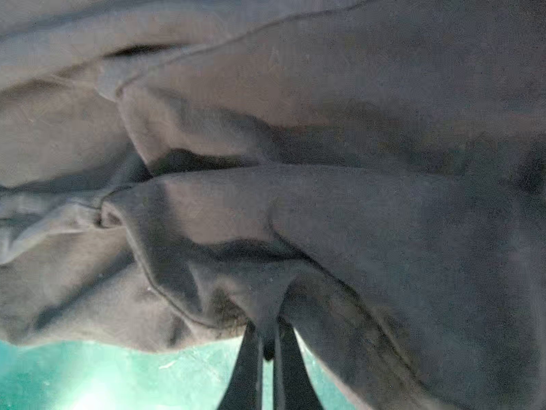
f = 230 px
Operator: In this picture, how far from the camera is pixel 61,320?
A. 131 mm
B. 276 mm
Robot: A
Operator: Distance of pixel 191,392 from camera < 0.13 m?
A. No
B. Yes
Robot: A
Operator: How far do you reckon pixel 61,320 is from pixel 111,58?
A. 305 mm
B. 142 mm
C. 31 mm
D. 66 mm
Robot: B
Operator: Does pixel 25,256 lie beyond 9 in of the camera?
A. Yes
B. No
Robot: B
